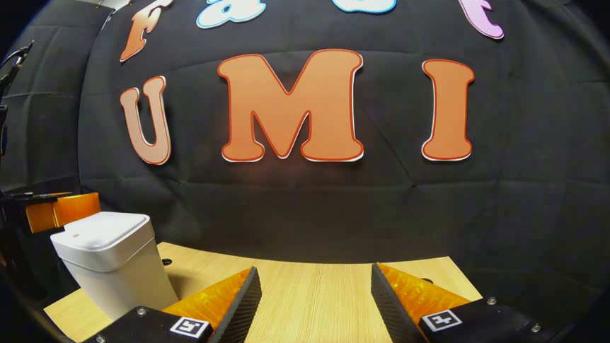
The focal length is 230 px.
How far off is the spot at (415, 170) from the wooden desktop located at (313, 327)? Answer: 49.1 cm.
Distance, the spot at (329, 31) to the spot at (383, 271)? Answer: 57.9 cm.
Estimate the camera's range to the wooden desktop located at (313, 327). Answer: 38.2 cm.
